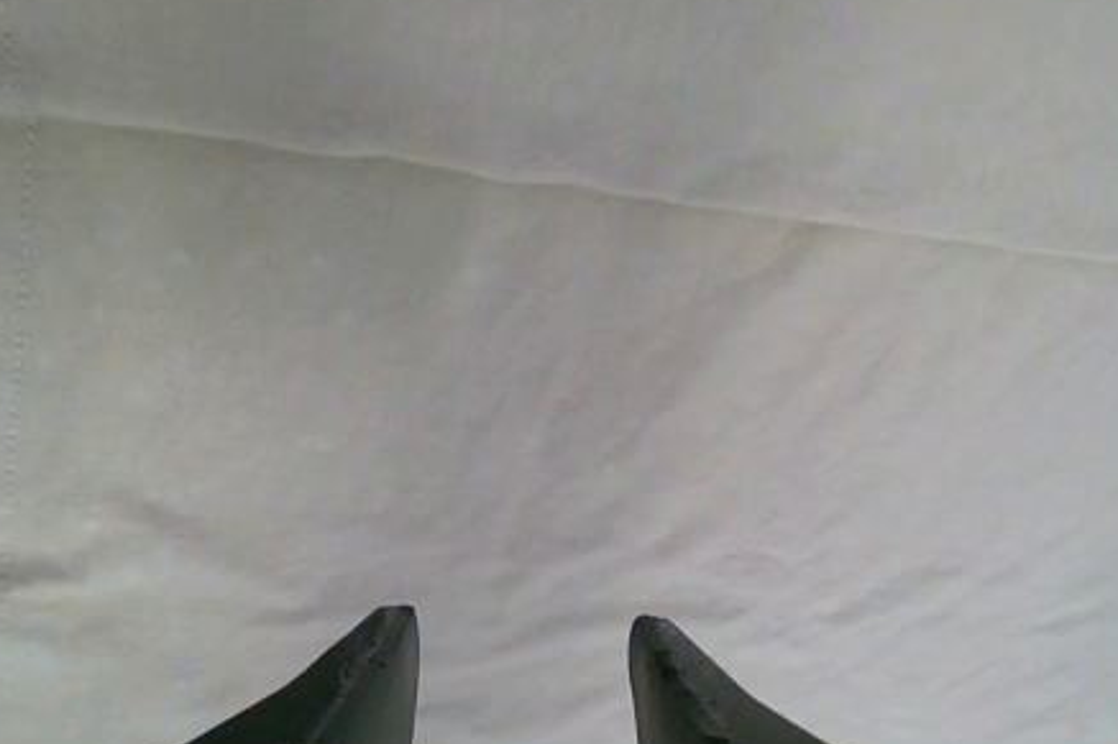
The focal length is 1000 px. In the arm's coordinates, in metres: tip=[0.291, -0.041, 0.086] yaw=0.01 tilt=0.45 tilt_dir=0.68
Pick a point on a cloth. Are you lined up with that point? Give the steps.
Cloth: at (495, 333)
Going straight down, the gripper lands at: (401, 404)
Gap right in the image: about 0.021 m
Gap up in the image: about 0.014 m
Image right, in the arm's axes = (cos(yaw), sin(yaw)) = (cos(0.01), sin(0.01)) = (1.000, 0.010)
Image up, in the arm's axes = (-sin(yaw), cos(yaw)) = (-0.010, 1.000)
Move = gap right * image right + gap up * image up = 0.021 * (1.000, 0.010) + 0.014 * (-0.010, 1.000) = (0.021, 0.014) m
Target = tip + move = (0.291, -0.041) + (0.021, 0.014) = (0.312, -0.027) m
Length of the move = sqrt(0.021^2 + 0.014^2) = 0.025 m
Lined up (within 0.02 m)? 0.025 >= 0.02, so no
